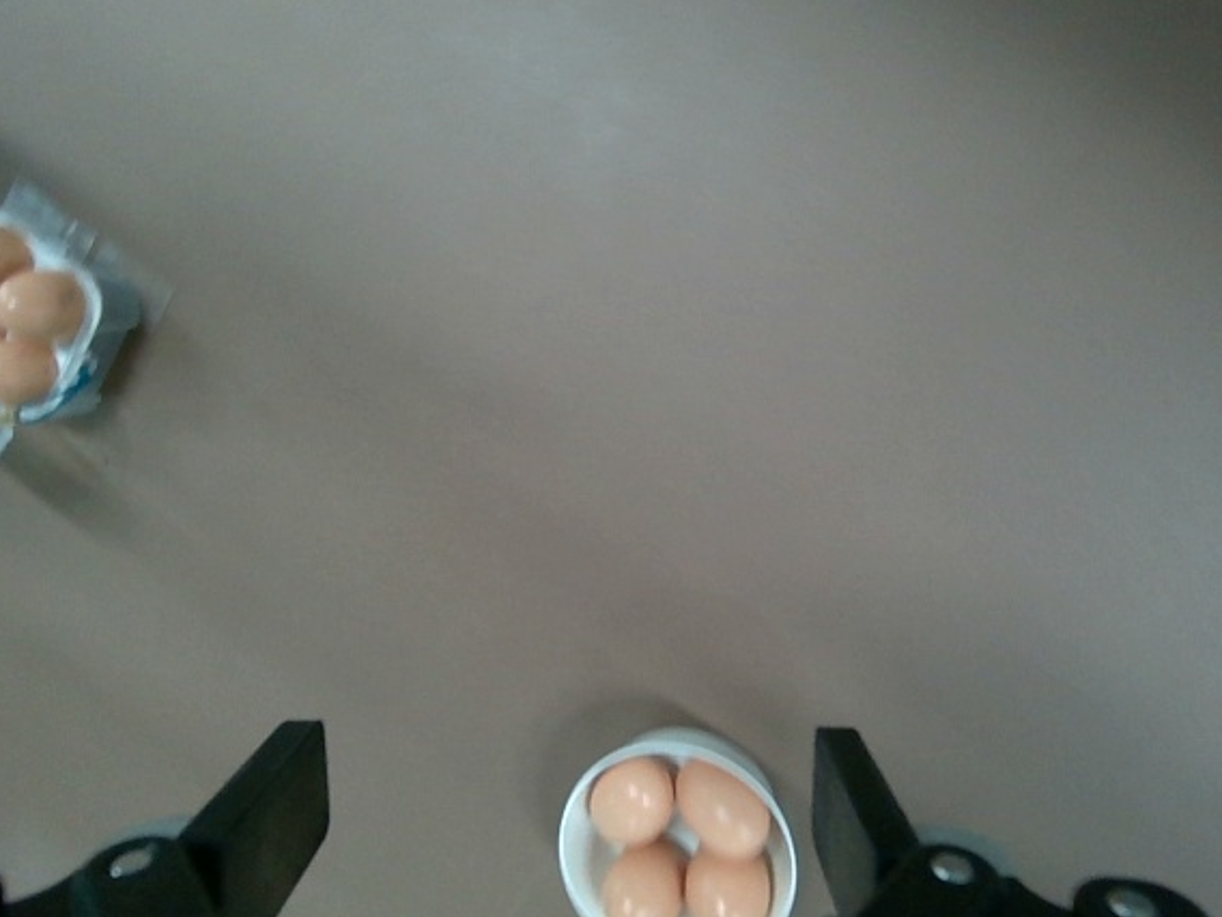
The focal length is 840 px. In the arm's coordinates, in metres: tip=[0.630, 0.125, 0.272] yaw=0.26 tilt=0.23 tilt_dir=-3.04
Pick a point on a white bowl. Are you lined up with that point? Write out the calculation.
White bowl: pixel (577, 868)
Where the gripper would land: (725, 511)
Gap right in the image ≈ -0.072 m
Gap up in the image ≈ -0.180 m
Image right, in the arm's axes = (cos(yaw), sin(yaw)) = (cos(0.26), sin(0.26)) = (0.966, 0.257)
Image up, in the arm's axes = (-sin(yaw), cos(yaw)) = (-0.257, 0.966)
Move = gap right * image right + gap up * image up = -0.072 * (0.966, 0.257) + (-0.180) * (-0.257, 0.966) = (-0.023, -0.192) m
Goal = tip + move = (0.630, 0.125) + (-0.023, -0.192) = (0.607, -0.067) m
Distance to move = sqrt((-0.023)^2 + (-0.192)^2) = 0.193 m
Lined up (within 0.02 m)? 0.193 >= 0.02, so no
